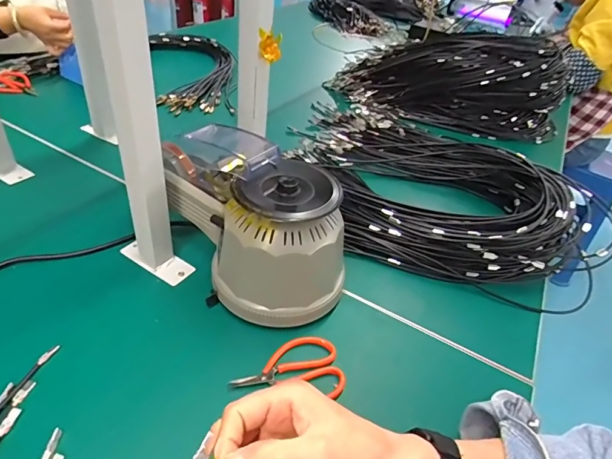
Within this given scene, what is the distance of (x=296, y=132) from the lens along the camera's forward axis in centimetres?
88.0

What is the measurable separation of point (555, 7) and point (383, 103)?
1132mm

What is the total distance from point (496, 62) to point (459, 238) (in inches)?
22.69

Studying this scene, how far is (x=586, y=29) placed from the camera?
123.1 cm

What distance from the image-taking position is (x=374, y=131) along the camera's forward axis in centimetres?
84.8

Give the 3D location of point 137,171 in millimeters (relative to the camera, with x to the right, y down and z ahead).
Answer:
(-176, -61, 425)

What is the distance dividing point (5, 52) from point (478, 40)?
1.202 m

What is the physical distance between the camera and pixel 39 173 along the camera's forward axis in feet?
2.139

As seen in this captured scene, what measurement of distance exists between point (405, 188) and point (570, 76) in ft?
3.031

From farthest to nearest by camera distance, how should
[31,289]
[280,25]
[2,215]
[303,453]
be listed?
[280,25] → [2,215] → [31,289] → [303,453]

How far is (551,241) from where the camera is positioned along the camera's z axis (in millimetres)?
573

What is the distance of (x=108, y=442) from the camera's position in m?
0.362

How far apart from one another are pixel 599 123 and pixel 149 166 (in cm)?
159.1

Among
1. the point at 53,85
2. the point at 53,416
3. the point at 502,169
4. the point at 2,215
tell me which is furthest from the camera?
the point at 53,85

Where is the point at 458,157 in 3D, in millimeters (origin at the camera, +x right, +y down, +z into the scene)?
(290, -136, 771)

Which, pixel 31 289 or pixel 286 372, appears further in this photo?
pixel 31 289

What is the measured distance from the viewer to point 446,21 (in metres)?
1.631

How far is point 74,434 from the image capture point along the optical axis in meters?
0.358

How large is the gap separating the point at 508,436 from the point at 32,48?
1.331 meters

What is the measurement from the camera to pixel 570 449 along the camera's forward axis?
1.046ft

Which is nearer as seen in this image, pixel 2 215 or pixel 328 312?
pixel 328 312

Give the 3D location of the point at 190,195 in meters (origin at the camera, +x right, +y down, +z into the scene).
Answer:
(-0.138, -0.041, 0.485)

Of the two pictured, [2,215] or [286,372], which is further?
[2,215]
